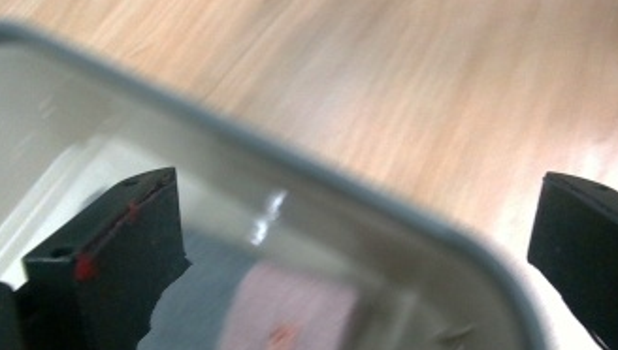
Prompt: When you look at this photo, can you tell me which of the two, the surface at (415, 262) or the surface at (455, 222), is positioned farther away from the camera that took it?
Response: the surface at (455, 222)

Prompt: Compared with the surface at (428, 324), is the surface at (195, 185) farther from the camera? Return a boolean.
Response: true

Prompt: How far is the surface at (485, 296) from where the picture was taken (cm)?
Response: roughly 13 cm

